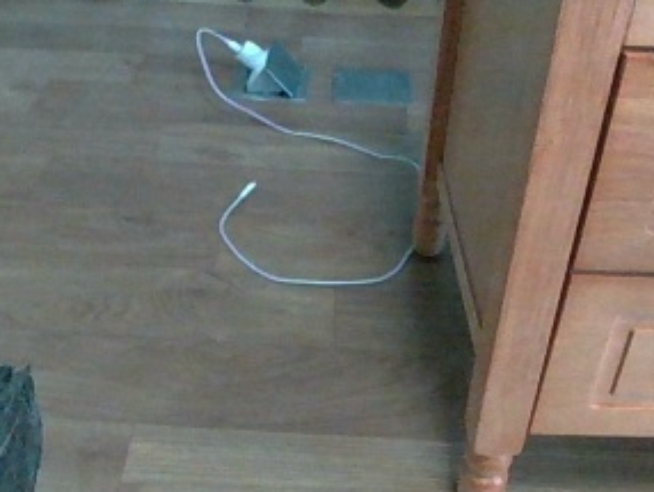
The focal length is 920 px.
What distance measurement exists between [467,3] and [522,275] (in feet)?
1.092

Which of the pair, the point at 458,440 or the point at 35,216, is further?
the point at 35,216

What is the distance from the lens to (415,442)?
0.811 meters

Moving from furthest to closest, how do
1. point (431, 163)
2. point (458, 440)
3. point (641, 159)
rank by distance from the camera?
point (431, 163)
point (458, 440)
point (641, 159)

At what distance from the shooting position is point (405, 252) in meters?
1.049

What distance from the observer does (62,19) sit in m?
1.568

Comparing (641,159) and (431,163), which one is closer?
(641,159)

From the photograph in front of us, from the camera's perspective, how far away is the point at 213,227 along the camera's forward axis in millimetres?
1072

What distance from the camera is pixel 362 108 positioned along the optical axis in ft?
4.386

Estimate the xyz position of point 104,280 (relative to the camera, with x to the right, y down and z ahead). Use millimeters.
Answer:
(-241, 37, 983)

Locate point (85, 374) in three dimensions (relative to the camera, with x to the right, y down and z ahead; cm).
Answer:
(-23.0, 12.2, 86.7)

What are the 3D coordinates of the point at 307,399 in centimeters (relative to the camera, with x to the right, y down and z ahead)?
(-1.8, 14.2, 85.3)

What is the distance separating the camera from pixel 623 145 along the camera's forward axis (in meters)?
0.520

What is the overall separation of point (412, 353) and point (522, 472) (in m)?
0.171

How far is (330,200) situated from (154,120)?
0.317 m

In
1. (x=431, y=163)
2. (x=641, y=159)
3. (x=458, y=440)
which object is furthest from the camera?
(x=431, y=163)

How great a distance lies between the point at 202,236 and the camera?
41.65 inches

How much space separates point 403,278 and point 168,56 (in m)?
0.662

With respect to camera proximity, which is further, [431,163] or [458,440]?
[431,163]

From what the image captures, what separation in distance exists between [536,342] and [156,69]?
3.173ft

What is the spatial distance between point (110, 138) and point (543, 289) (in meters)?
0.802

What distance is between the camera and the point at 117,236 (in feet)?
3.446

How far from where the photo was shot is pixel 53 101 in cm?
131.6
